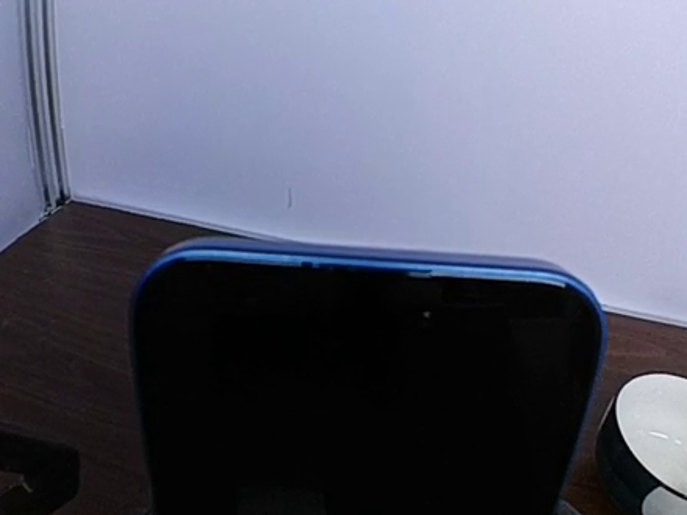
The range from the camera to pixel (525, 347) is 7.5 cm.
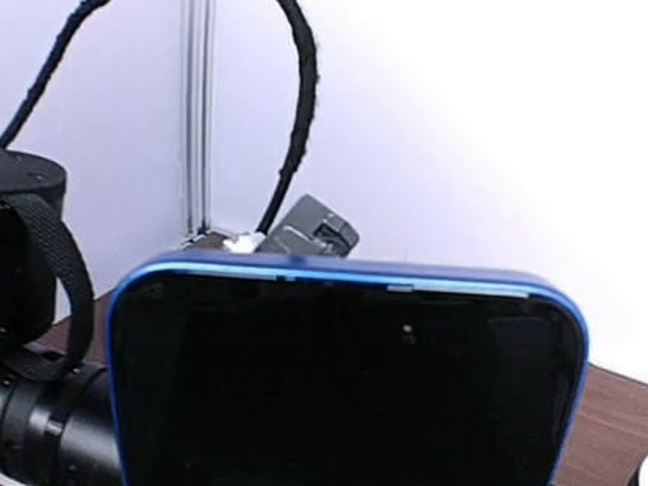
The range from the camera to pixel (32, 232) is 14.8 cm.
